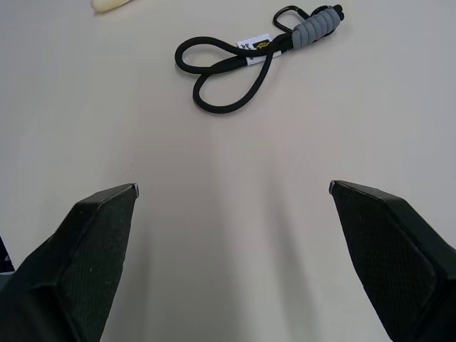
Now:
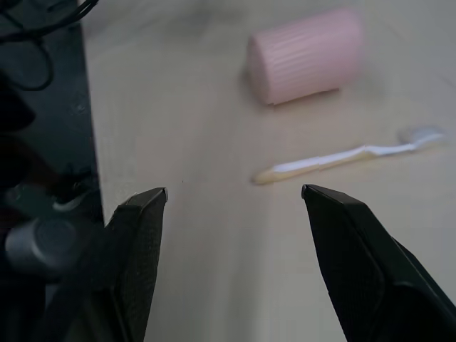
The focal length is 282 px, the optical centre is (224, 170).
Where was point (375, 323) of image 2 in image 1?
on the gripper
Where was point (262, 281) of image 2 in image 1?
[116, 106]
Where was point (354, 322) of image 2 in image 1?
on the gripper
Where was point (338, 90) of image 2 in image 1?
out of view
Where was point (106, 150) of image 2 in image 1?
out of view
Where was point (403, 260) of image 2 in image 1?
on the gripper
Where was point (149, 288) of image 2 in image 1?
on the gripper
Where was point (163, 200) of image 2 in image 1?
on the gripper
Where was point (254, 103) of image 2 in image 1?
out of view
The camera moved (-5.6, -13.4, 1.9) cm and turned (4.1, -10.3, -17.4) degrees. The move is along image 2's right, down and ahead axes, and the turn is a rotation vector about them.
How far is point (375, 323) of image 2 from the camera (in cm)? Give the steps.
In image 1: it moves with the camera, so can't triangulate
Estimated depth ≈ 6.1 cm
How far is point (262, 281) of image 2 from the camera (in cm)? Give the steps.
In image 1: (116, 106)
Lens distortion: small
With the camera's turn undone = (116, 106) rotated by (-4.1, 10.3, 17.4) degrees = (191, 109)
Disparity in y = 109 - 281 = -172 px
Pixels from centre = 109 - 170 = -61 px
Depth = (focal length · move down - pixels from centre · move ahead) / disparity = (282 · (-13.4) - (-61) · 1.9) / (-172) = (-3778.8 - (-115.9)) / (-172) = -3662.9 / (-172) = 21.3 cm
